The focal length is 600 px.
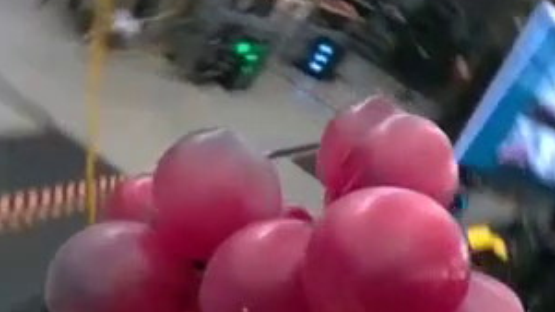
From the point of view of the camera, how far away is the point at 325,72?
5.679 metres

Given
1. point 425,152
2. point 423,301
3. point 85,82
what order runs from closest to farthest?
1. point 423,301
2. point 425,152
3. point 85,82

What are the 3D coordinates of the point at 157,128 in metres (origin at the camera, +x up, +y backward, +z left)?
(0.154, -3.727, 0.676)

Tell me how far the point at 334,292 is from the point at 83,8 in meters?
5.033

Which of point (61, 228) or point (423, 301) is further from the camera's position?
point (61, 228)

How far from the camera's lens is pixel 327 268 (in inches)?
3.14

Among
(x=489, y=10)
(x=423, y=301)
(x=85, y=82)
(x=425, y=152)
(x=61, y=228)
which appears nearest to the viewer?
(x=423, y=301)

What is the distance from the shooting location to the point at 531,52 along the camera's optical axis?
1.298 metres

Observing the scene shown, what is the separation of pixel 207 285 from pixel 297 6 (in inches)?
217.44

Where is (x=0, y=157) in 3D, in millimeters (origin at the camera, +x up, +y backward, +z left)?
(-17, -2734, 1114)

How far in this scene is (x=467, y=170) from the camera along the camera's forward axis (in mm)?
1379

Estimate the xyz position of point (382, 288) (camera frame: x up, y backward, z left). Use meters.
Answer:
(-0.017, -0.075, -0.014)

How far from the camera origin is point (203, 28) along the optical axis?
4996 millimetres

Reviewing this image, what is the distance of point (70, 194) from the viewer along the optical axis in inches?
106.12

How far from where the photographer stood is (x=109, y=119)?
3.576 metres

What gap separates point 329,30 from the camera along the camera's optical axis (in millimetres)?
5610

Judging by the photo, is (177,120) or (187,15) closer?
(177,120)

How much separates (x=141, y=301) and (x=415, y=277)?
52 millimetres

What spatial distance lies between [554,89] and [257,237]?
56.24 inches

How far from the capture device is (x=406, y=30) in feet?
17.136

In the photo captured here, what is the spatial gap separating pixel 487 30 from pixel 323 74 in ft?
5.279

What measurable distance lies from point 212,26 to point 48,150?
2.324 meters
